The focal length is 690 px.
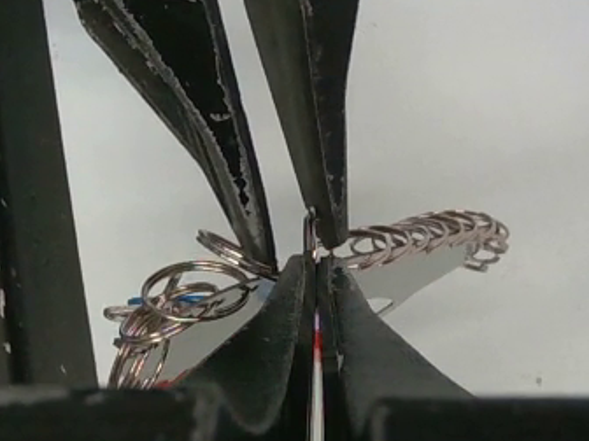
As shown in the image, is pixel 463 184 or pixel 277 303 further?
pixel 463 184

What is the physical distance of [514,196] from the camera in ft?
1.44

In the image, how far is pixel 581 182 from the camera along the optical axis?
1.479 ft

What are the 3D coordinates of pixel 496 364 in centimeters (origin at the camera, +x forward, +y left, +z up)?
(40.3, -12.0, -8.5)

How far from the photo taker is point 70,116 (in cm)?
41.7

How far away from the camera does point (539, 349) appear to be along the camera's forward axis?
410 mm

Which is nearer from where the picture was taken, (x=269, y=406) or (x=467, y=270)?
(x=269, y=406)

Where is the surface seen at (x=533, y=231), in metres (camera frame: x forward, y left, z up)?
(0.434, -0.154, -0.007)

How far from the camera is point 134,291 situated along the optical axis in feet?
1.28

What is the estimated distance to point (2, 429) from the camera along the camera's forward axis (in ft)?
0.11

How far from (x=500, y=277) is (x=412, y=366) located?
0.35 m

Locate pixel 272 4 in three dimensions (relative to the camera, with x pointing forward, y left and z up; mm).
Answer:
(138, 4, 44)

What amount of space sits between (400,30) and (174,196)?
0.20 meters

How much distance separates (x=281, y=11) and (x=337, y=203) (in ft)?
0.15

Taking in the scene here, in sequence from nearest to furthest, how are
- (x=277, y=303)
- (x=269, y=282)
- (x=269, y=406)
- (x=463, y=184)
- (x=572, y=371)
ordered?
(x=269, y=406) → (x=277, y=303) → (x=269, y=282) → (x=572, y=371) → (x=463, y=184)

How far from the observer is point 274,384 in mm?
81

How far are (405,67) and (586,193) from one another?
0.15 meters

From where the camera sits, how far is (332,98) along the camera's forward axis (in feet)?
0.46

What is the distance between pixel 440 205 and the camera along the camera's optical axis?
430 mm

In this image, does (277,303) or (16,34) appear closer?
(277,303)

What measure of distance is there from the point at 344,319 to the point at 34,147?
1.145 ft

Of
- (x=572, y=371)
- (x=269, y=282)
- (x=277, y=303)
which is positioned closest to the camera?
(x=277, y=303)

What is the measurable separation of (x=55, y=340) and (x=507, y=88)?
0.33m
